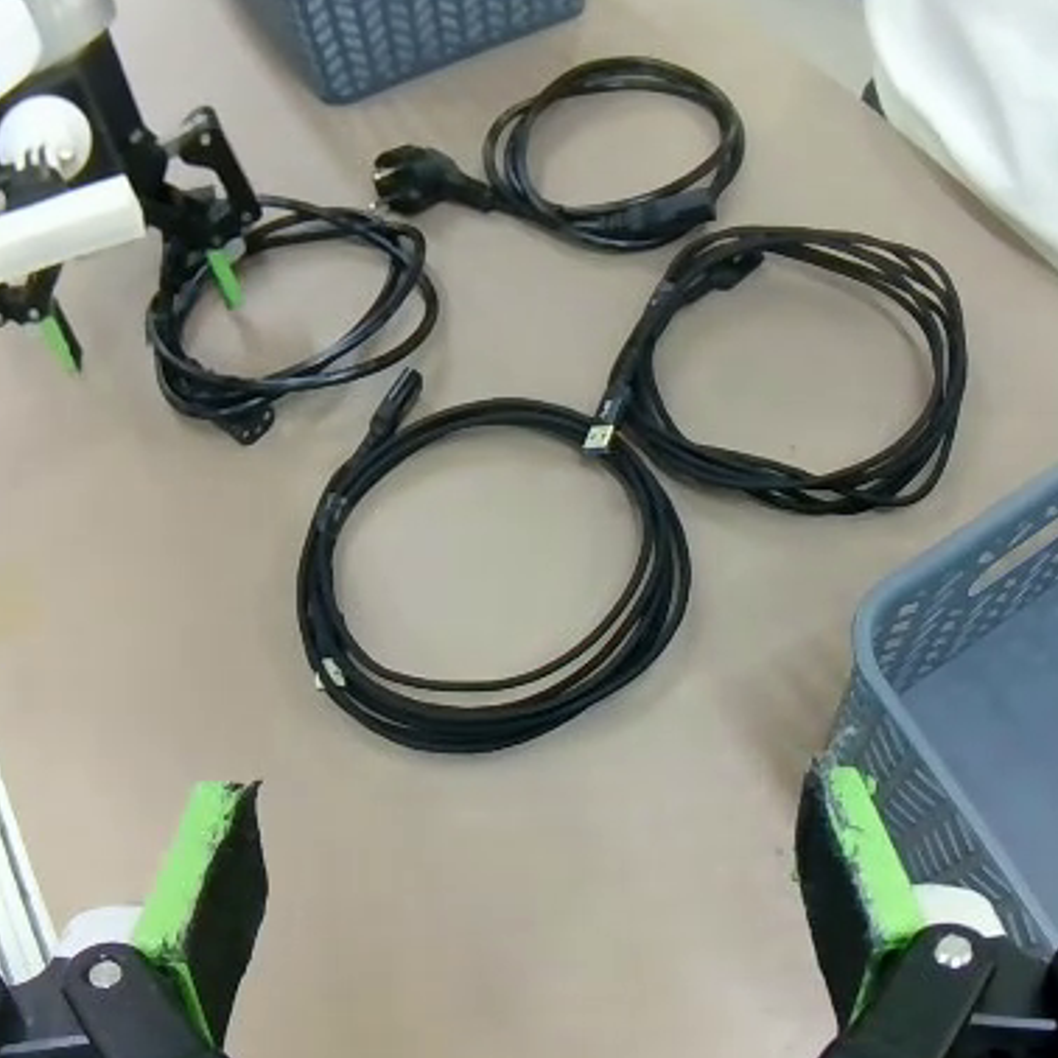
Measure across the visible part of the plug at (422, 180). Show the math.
True size ≈ 5.8 cm
Edge pixels: (373, 180), (477, 180)
Apparent size = 477 - 373 = 104 px
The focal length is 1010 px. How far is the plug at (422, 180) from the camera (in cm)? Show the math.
Depth = focal length · true size / apparent size = 1010 · 5.8 / 104 = 56.3 cm
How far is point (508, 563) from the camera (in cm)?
44.2
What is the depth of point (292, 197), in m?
0.573
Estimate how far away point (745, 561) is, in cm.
43.5
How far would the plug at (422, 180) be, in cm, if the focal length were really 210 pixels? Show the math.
Depth = focal length · true size / apparent size = 210 · 5.8 / 104 = 11.7 cm
